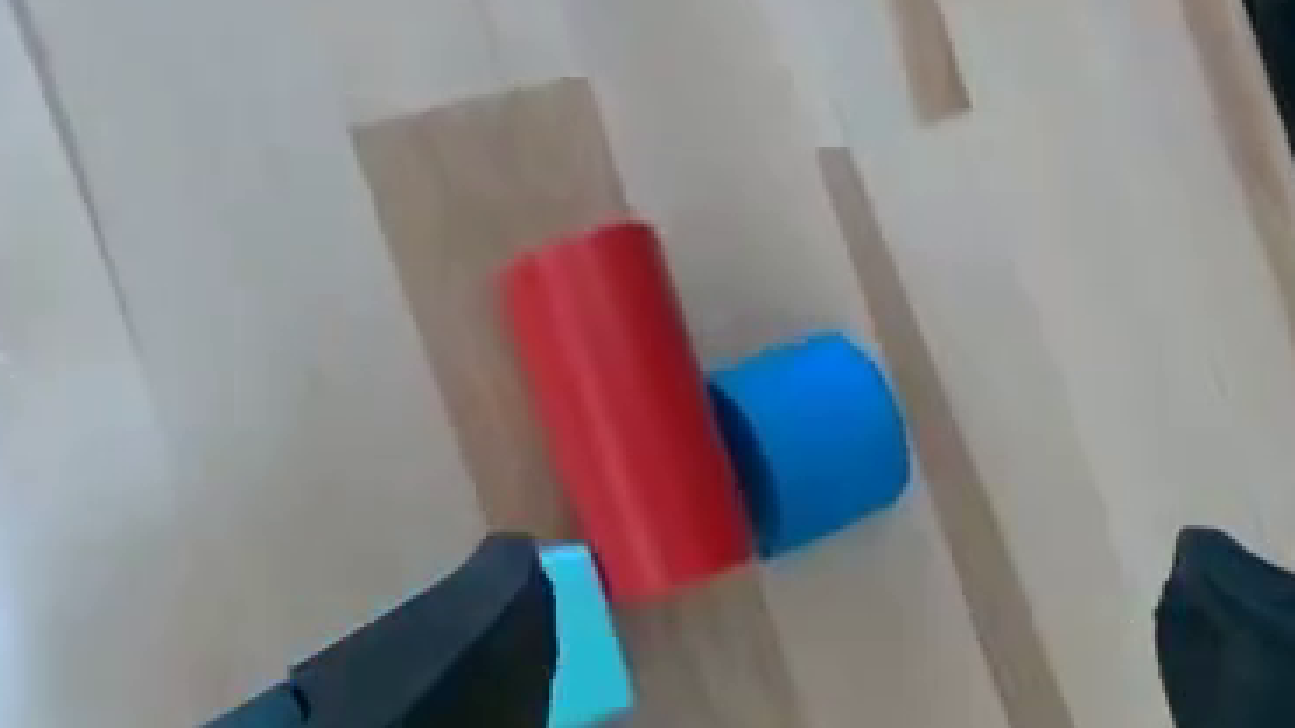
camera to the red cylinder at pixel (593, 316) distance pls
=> About 18.8 centimeters.
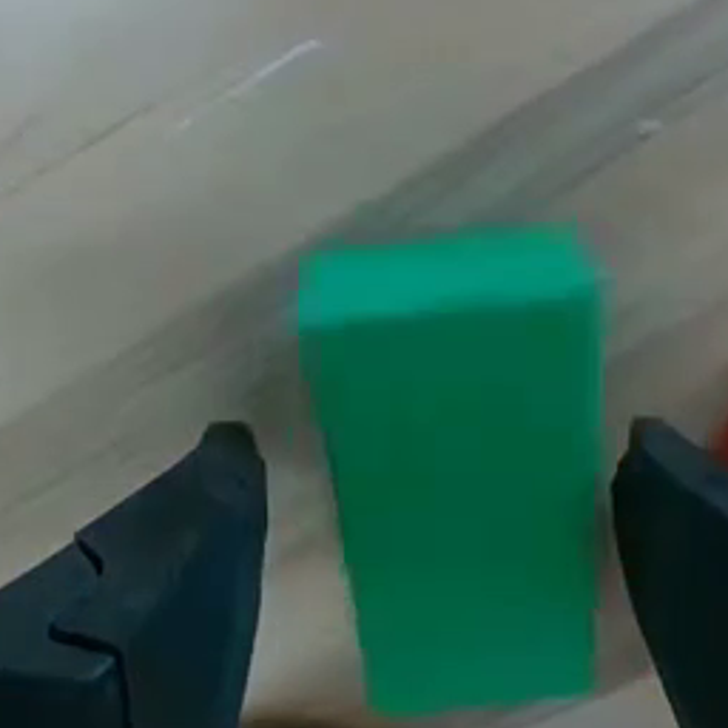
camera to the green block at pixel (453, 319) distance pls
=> About 8.8 centimeters.
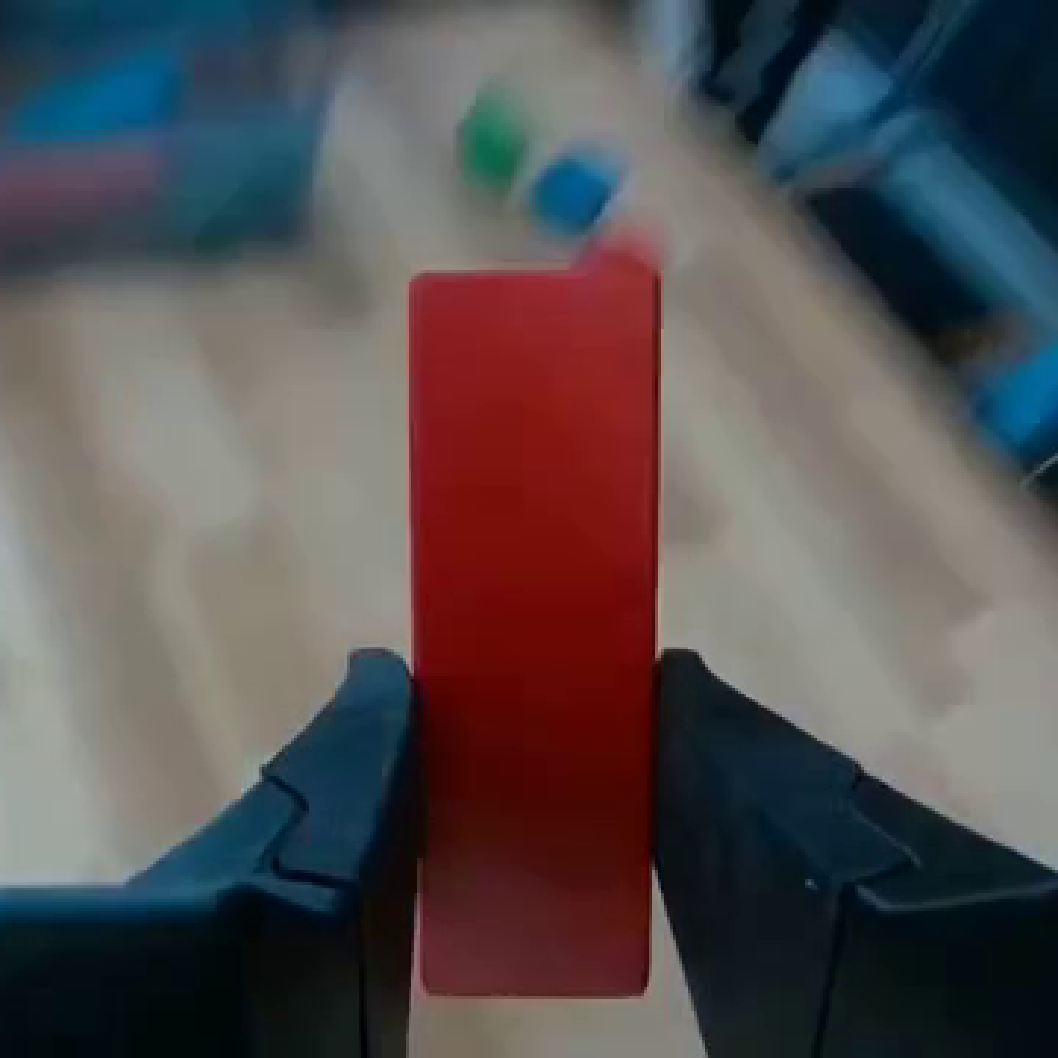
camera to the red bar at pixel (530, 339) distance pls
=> About 9.3 centimeters.
